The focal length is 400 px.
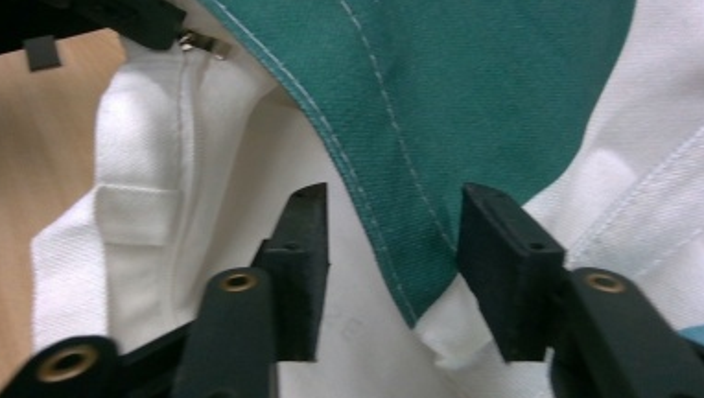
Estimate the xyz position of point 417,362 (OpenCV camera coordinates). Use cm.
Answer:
(2.6, 6.6, 16.2)

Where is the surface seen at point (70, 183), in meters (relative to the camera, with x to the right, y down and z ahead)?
(-0.156, -0.009, 0.225)

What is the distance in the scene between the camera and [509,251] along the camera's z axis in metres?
0.078

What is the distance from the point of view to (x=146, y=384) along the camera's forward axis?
6.4cm

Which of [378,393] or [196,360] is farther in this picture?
[378,393]

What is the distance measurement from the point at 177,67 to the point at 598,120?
191 millimetres

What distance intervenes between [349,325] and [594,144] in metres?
0.140

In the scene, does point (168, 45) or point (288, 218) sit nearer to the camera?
point (288, 218)

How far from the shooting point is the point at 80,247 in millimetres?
118

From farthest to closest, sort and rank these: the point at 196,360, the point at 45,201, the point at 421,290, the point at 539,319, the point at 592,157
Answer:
the point at 45,201
the point at 592,157
the point at 421,290
the point at 539,319
the point at 196,360

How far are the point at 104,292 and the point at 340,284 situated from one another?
94 mm

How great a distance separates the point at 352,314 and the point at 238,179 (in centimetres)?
8.2

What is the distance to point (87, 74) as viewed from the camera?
28.8 centimetres

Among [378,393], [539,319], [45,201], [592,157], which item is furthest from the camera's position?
[45,201]

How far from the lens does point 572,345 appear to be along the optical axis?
0.068 m

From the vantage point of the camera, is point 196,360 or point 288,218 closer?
point 196,360

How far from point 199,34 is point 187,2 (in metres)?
0.013

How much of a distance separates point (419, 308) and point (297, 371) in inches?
2.40

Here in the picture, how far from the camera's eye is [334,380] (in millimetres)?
164

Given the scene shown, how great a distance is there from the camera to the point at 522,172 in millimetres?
170

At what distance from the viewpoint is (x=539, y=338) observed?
7.9 centimetres

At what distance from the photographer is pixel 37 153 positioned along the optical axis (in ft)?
0.780

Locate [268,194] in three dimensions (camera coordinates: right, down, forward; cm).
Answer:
(-4.0, -0.2, 19.4)
